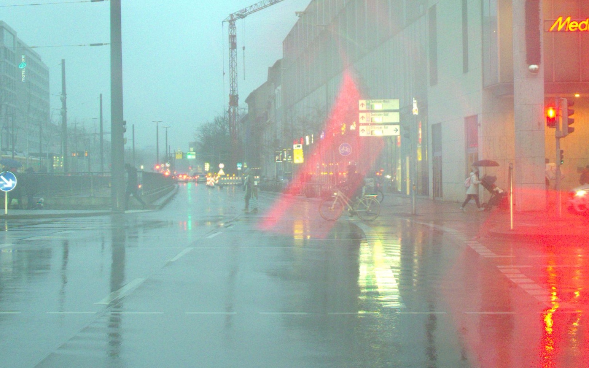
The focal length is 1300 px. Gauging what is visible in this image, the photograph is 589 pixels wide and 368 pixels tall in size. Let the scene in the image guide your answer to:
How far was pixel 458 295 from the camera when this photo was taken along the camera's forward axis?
187 ft

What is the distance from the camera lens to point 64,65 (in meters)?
39.4

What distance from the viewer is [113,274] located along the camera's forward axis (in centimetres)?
3953

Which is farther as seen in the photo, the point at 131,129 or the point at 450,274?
the point at 450,274

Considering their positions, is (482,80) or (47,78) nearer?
(47,78)

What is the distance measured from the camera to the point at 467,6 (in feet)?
183

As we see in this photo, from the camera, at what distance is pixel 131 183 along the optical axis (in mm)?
45651

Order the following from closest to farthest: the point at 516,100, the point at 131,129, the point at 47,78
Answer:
the point at 47,78 → the point at 131,129 → the point at 516,100

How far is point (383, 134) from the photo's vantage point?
56787 mm

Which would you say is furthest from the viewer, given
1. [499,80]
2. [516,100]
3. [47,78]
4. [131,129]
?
[499,80]

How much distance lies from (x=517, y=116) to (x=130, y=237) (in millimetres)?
18399

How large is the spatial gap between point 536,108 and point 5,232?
18.6 metres

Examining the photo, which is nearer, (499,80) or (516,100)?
(516,100)

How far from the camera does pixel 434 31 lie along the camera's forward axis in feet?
185

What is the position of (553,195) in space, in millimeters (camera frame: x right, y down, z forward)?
(8960, 398, 45246)

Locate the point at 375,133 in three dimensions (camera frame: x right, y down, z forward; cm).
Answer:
(352, -218, 5694)

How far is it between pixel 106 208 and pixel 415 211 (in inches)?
637

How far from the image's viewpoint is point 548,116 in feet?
148

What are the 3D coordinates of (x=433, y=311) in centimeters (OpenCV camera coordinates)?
(604, 547, 5650)

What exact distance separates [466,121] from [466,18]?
14.4ft

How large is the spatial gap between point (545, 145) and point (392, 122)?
1244 centimetres

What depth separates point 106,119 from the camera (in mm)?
39685

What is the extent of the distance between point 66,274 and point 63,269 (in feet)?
0.72
